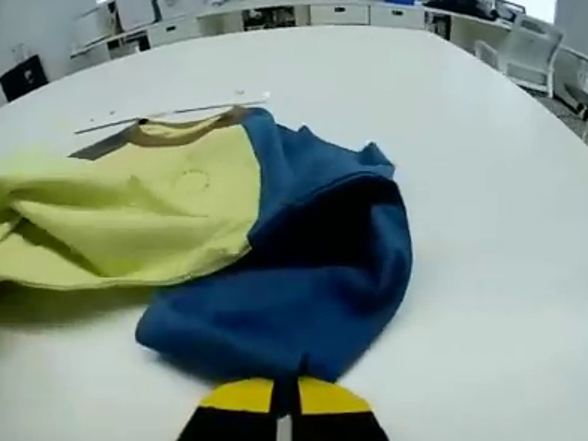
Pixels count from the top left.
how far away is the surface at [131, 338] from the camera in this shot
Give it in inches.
5.8 in
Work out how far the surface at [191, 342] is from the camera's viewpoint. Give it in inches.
5.0 in
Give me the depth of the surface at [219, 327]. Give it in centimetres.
13.4 cm
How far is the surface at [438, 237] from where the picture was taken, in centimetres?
19.1 cm
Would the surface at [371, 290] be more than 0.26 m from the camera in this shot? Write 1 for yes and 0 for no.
0
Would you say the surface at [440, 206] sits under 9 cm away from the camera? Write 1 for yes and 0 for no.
0
